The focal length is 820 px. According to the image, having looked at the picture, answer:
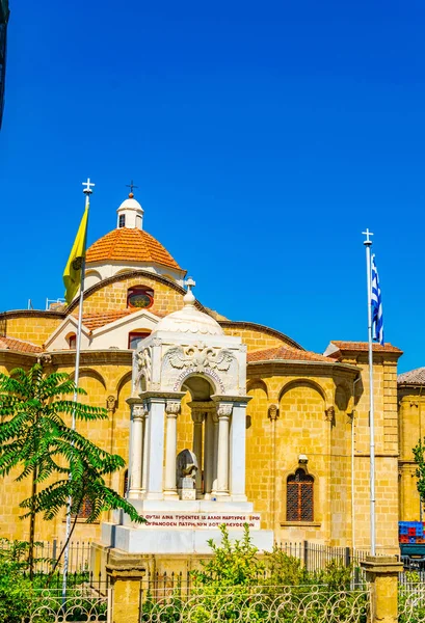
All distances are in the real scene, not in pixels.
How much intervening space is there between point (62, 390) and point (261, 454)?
12.1 metres

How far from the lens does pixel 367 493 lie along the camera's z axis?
82.8ft

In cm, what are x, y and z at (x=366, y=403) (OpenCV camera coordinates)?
(488, 292, 2603)

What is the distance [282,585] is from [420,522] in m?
18.1

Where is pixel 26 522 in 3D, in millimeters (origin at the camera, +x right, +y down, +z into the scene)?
(-5355, 6088, 23641)

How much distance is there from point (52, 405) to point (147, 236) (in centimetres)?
2101

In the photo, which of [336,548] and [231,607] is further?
[336,548]

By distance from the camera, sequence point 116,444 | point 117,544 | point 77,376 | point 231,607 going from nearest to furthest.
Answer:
point 231,607 < point 117,544 < point 77,376 < point 116,444

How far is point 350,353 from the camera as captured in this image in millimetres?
26250

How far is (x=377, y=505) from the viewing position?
25.4m

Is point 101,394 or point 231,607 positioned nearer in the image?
point 231,607

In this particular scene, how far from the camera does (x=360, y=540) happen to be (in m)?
24.6

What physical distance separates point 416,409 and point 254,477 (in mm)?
14017

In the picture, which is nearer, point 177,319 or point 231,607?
point 231,607

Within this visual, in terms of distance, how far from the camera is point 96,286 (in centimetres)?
2747

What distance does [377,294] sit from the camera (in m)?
20.2

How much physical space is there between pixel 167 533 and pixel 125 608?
12.5 feet

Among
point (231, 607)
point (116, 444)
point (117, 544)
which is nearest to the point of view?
point (231, 607)

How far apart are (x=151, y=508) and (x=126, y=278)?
1454 centimetres

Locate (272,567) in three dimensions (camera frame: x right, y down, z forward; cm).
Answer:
(87, 370, 1185)

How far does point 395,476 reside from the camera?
2572cm

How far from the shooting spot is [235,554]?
457 inches

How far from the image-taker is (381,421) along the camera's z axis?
26172mm
